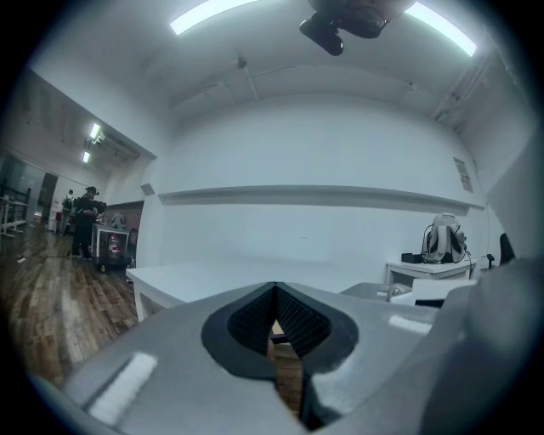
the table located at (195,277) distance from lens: 0.446 m
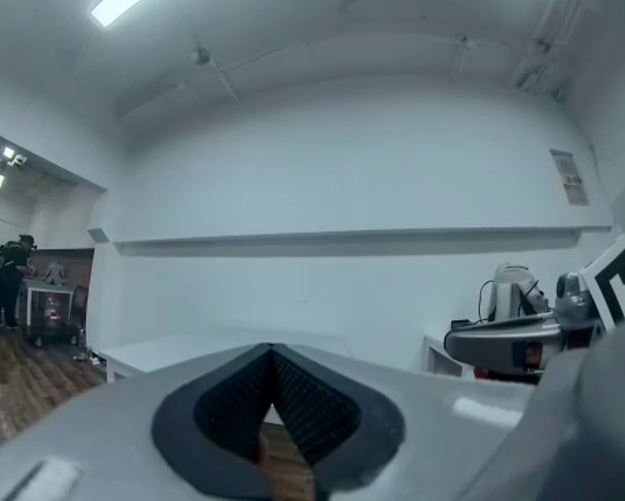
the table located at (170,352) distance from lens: 0.711 m
